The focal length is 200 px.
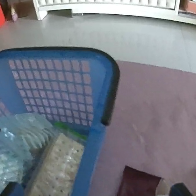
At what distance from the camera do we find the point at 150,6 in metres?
1.305

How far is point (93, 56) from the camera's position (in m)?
0.205

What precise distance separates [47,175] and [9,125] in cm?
7.9

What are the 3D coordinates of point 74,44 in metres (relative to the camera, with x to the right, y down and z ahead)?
(-0.152, -0.357, 1.248)

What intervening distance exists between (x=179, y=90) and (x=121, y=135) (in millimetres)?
141

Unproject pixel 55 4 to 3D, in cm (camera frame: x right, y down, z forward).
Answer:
(-33.8, -77.8, 143.7)

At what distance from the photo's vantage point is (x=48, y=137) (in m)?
0.248

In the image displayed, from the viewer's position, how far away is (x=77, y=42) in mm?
1256

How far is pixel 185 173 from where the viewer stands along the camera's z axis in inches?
9.06

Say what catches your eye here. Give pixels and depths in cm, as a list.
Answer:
- dark maroon packet (134,194): 21.4 cm

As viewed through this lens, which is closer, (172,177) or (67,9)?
(172,177)

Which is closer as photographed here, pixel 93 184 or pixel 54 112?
pixel 93 184

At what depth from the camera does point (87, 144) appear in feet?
0.451

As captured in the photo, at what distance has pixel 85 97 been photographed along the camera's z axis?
9.89 inches

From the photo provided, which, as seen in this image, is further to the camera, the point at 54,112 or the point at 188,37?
the point at 188,37

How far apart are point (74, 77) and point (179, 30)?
1.322 m

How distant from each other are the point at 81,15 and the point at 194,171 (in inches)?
59.81

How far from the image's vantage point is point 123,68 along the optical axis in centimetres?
37.2
